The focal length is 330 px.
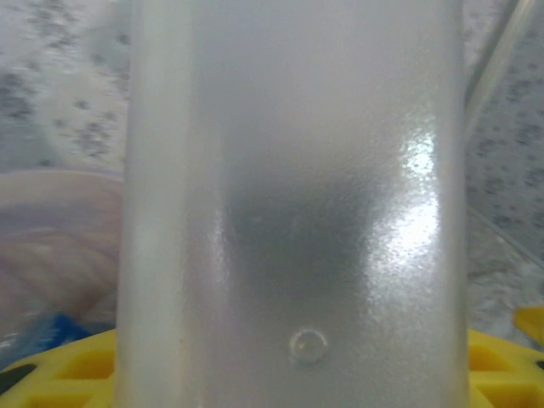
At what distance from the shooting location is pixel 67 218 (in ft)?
0.88

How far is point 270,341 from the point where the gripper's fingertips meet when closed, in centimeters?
4.4

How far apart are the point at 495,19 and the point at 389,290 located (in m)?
0.77

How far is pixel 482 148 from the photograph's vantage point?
734 millimetres

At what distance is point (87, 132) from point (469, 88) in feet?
2.35

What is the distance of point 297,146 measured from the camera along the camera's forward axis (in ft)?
0.18

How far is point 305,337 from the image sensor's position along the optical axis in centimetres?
5.2

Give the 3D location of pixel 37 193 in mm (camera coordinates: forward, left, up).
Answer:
(247, 179, 8)

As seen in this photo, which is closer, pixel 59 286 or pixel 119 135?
pixel 59 286

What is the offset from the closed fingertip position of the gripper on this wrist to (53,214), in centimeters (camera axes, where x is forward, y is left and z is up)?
(17.0, 17.8, 2.7)

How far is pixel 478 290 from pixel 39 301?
62.2 centimetres

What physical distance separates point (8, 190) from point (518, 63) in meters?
0.80

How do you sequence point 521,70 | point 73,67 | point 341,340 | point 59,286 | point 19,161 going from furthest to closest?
1. point 521,70
2. point 19,161
3. point 73,67
4. point 59,286
5. point 341,340

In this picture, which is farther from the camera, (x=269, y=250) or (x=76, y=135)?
(x=76, y=135)

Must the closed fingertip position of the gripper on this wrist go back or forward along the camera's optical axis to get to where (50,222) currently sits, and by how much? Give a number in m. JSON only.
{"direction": "forward", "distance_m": 0.175}

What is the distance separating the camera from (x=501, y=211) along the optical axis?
0.73 meters

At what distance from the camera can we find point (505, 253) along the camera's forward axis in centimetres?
62.7

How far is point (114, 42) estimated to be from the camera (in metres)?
0.35

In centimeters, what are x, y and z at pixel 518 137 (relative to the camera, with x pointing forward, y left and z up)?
(66.2, -48.6, 13.5)

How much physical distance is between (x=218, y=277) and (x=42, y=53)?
389 millimetres

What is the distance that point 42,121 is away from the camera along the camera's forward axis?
0.36 m

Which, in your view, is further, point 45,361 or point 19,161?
point 19,161

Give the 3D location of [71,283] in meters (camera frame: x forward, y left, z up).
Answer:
(0.323, 0.200, -0.077)

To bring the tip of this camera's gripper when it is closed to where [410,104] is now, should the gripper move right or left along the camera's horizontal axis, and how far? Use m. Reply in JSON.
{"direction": "right", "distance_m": 0.022}

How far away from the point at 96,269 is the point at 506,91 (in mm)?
774

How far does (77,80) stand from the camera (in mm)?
355

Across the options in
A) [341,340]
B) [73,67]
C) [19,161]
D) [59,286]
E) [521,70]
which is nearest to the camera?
[341,340]
